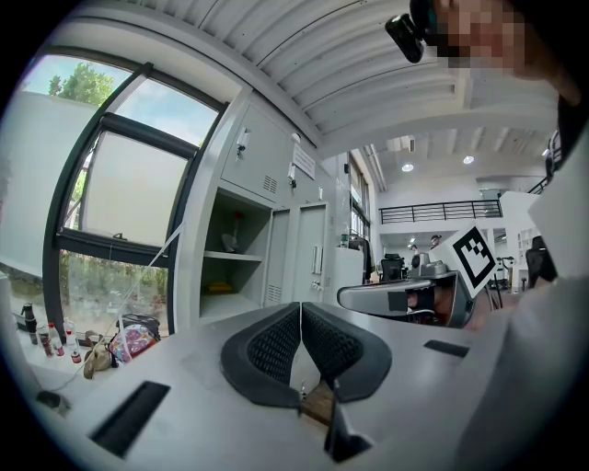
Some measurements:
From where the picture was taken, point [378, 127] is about one hundred twenty-three centimetres away.
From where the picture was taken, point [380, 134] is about one hundred twenty-nine centimetres away.
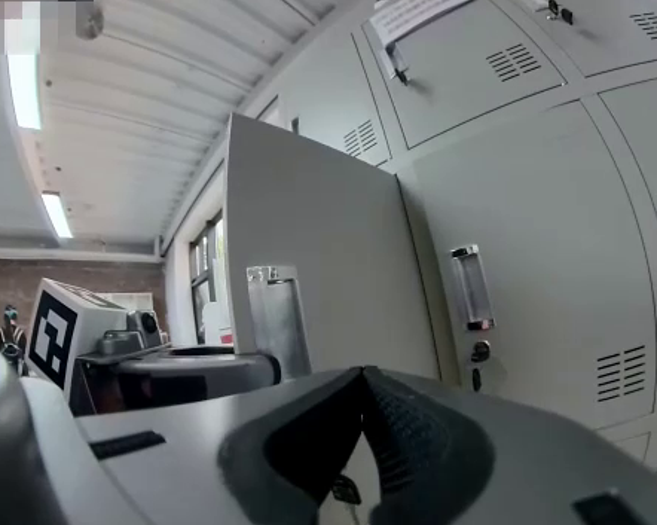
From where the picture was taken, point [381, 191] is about thirty centimetres away.
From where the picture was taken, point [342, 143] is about forty-one centimetres away.
